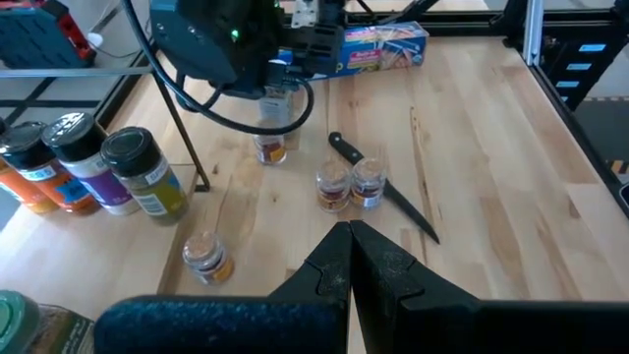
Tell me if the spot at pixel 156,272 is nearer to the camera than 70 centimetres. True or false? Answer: True.
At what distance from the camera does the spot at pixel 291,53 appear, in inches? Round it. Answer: I'd estimate 13 inches.
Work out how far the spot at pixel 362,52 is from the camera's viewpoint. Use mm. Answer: Close to 547 millimetres.
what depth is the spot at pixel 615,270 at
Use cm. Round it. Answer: Around 34 centimetres.
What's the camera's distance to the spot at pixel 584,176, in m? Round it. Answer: I'd estimate 0.42 metres.
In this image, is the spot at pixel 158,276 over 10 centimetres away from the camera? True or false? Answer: True.
